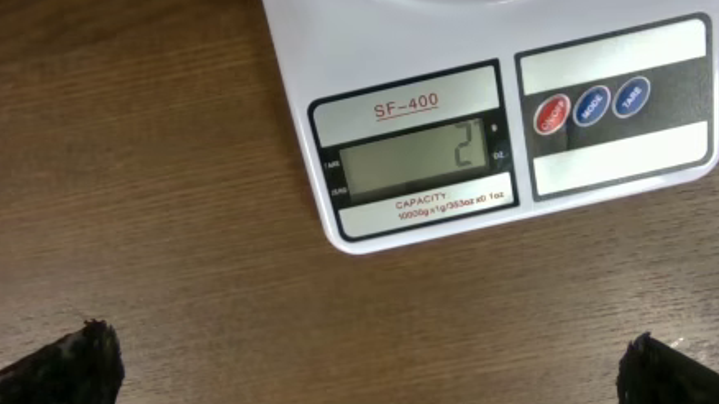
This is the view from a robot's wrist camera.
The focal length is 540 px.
What up/down adjustment of the end effector, in its own frame, centers it on the scale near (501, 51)?
Answer:
0.029 m up.
Which way to the scale from the tool tip, left or right?
Answer:
Right.
After going 0.07 m forward, am I still short of the scale? True or false?
Answer:
True.
